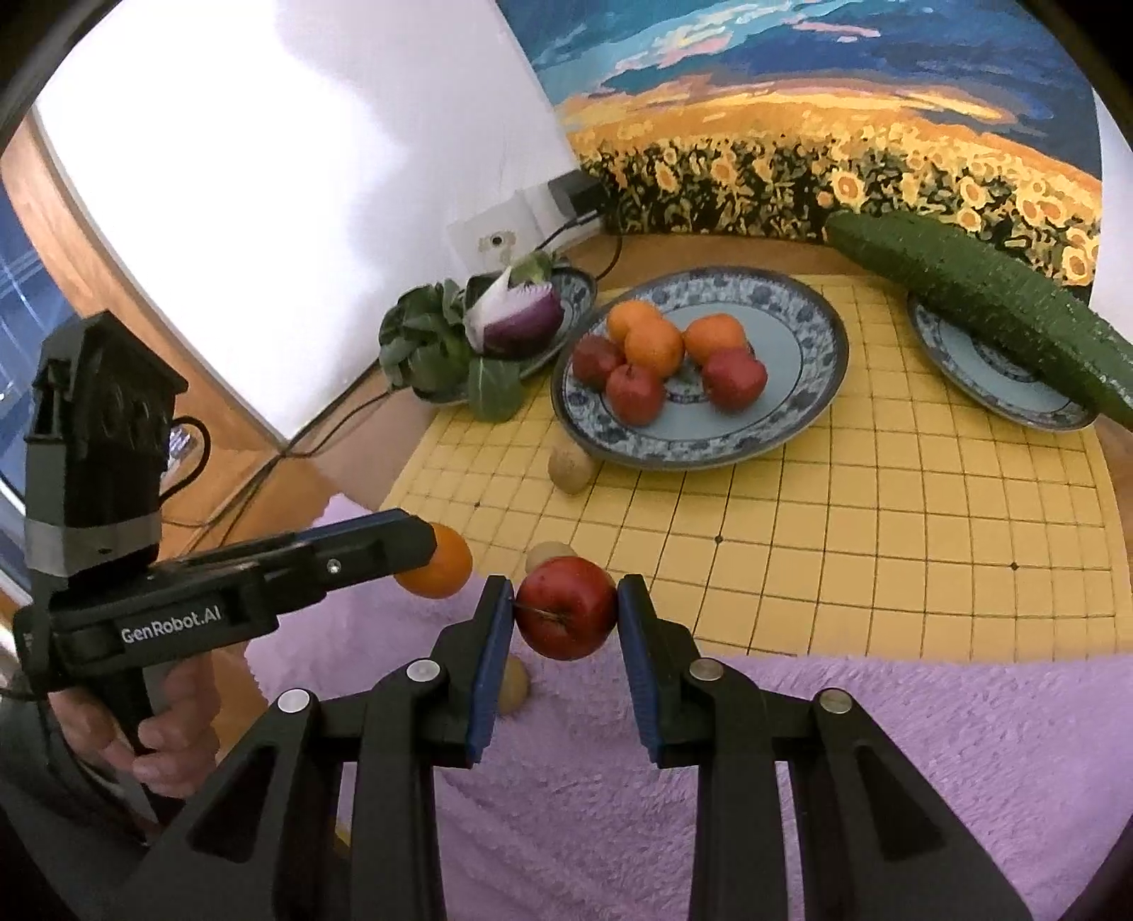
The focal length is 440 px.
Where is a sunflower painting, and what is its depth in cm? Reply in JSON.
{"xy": [690, 126], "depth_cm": 26.9}
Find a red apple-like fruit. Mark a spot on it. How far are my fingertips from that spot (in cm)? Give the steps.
Where the fingertips would meet: pixel (571, 594), depth ≈ 12.9 cm
Red apple-like fruit: pixel (568, 599), depth ≈ 11.2 cm
Forward = object depth - fingertip depth = 11.2 - 12.9 = -1.7 cm
Right of the fingertips ≈ -0.1 cm
Down from the fingertips ≈ -0.4 cm
Total distance = sqrt(forward^2 + right^2 + down^2) = sqrt((-1.7)^2 + (-0.1)^2 + (-0.4)^2) = 1.7 cm
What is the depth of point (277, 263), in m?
0.353
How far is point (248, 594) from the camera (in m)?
0.085
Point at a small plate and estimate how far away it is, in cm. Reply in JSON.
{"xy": [796, 334], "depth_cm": 22.0}
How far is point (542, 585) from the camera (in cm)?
11.7
